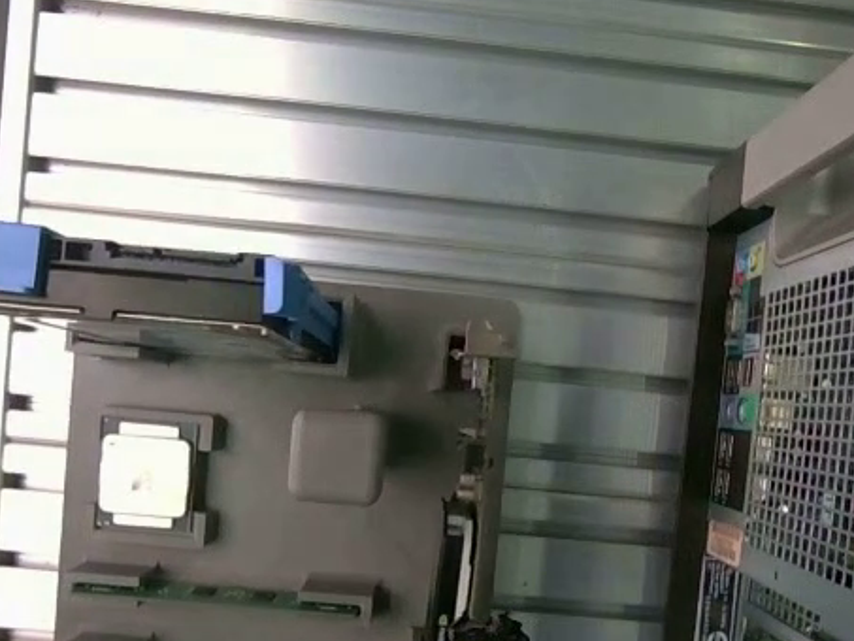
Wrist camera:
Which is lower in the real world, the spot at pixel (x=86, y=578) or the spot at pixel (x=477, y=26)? The spot at pixel (x=477, y=26)
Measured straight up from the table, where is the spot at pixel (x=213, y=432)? Around 1.6 cm
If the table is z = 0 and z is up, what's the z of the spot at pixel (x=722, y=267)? Around 1.7 cm
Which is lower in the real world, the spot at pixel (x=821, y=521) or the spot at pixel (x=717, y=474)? The spot at pixel (x=717, y=474)
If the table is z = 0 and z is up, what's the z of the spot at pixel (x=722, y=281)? Around 1.8 cm
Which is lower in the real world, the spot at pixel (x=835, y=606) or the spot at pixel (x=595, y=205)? The spot at pixel (x=595, y=205)
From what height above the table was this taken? Around 37.9 cm
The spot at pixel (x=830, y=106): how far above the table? Around 12.6 cm
